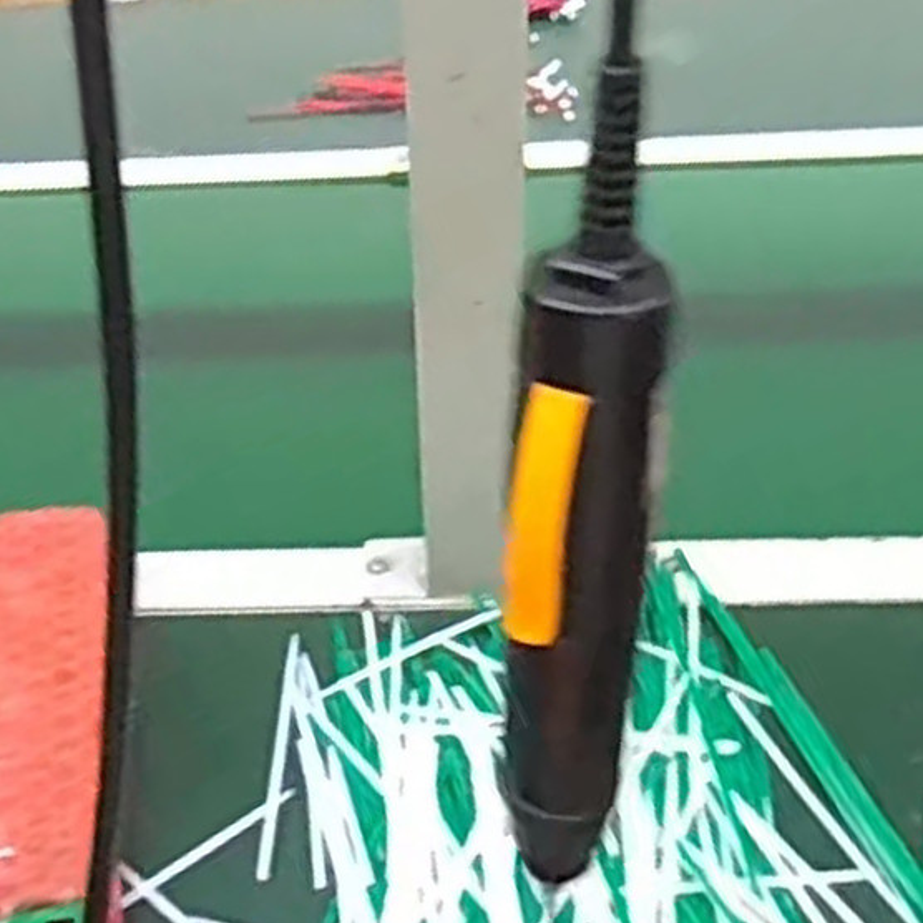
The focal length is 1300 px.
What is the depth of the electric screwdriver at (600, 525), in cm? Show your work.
Edges: (625, 66), (539, 883)
Physical span across the line of sight ≈ 17.8 cm
Span in the image = √((625 − 539)² + (883 − 66)²) = 822 px
Depth = focal length × physical span ÷ span in the image = 1300 × 17.8 ÷ 822 = 28.2 cm
